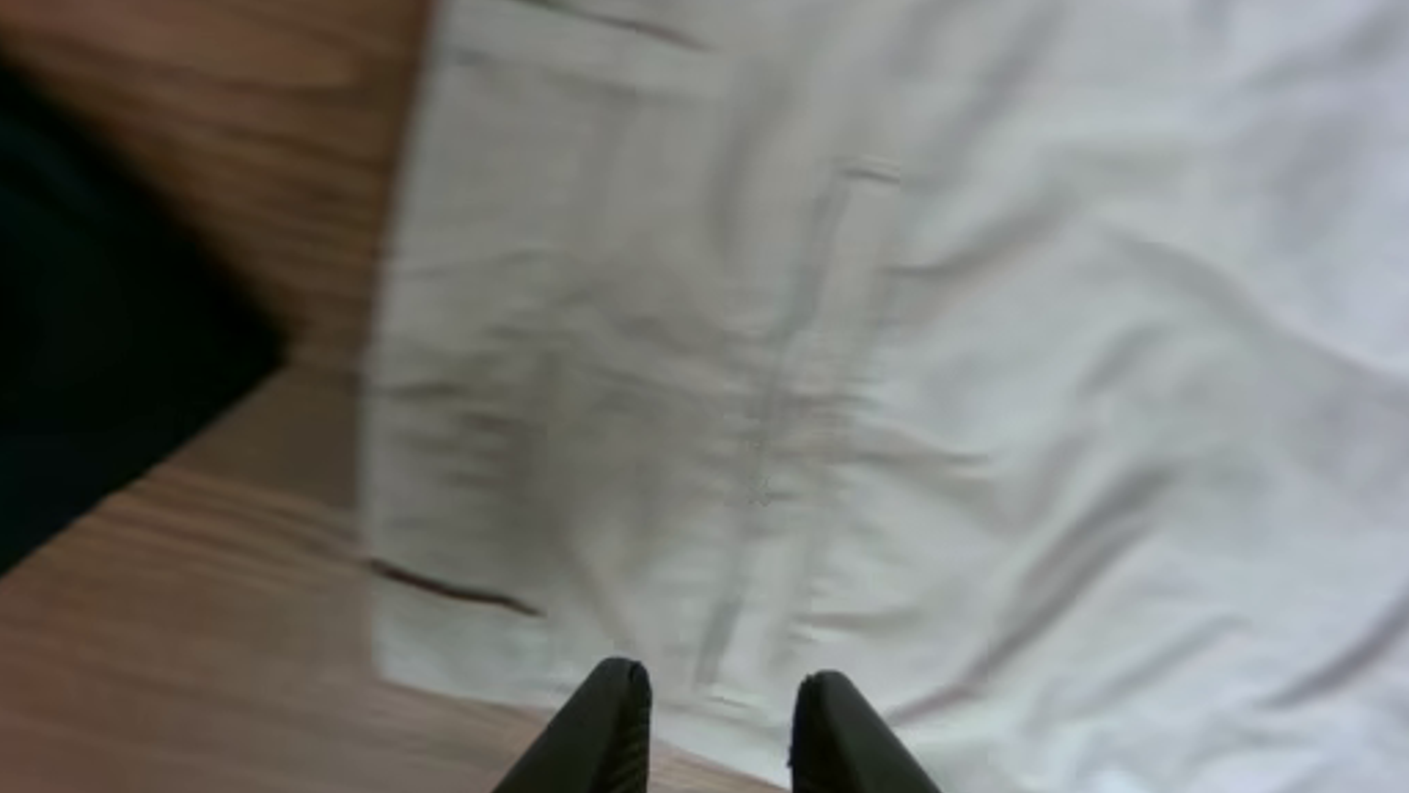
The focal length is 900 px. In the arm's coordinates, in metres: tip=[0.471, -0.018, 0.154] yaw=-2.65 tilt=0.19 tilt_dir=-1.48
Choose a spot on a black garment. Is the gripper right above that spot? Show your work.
Black garment: at (122, 345)
Where the gripper would land: (684, 386)
Offset right in the image ≈ -0.138 m
Offset up in the image ≈ 0.008 m
Image right, in the arm's axes = (cos(yaw), sin(yaw)) = (cos(-2.65), sin(-2.65)) = (-0.882, -0.472)
Image up, in the arm's axes = (-sin(yaw), cos(yaw)) = (0.472, -0.882)
Move = offset right × image right + offset up × image up = -0.138 × (-0.882, -0.472) + 0.008 × (0.472, -0.882) = (0.125, 0.058) m
New position = tip + move = (0.471, -0.018) + (0.125, 0.058) = (0.596, 0.040) m
Length of the move = √(0.125² + 0.058²) = 0.138 m
Lined up (within 0.02 m)? 0.138 ≥ 0.02, so no
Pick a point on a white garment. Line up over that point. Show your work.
White garment: at (989, 334)
Where the gripper would land: (684, 386)
Offset right in the image ≈ 0.076 m
Offset up in the image ≈ 0.011 m
Image right, in the arm's axes = (cos(yaw), sin(yaw)) = (cos(-2.65), sin(-2.65)) = (-0.882, -0.472)
Image up, in the arm's axes = (-sin(yaw), cos(yaw)) = (0.472, -0.882)
Move = offset right × image right + offset up × image up = 0.076 × (-0.882, -0.472) + 0.011 × (0.472, -0.882) = (-0.062, -0.046) m
New position = tip + move = (0.471, -0.018) + (-0.062, -0.046) = (0.409, -0.064) m
Length of the move = √((-0.062)² + (-0.046)²) = 0.077 m
Lined up before moving (within 0.02 m)? 0.077 ≥ 0.02, so no
